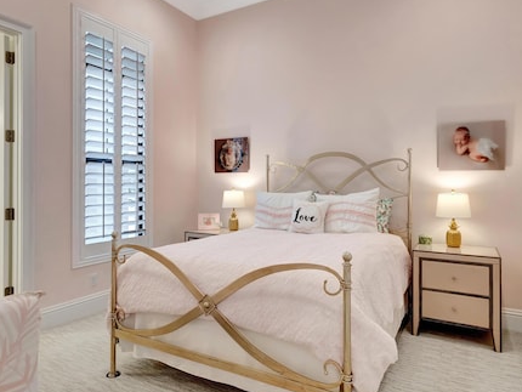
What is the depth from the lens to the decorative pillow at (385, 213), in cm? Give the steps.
Edges: (385, 198), (381, 232)
Actual size across the line of sight ≈ 33.0 cm
Apparent size = √((385 - 381)² + (232 - 198)²) = 34 px
Focal length ≈ 380 px
Depth = focal length · actual size / apparent size = 380 · 33.0 / 34 = 368.8 cm
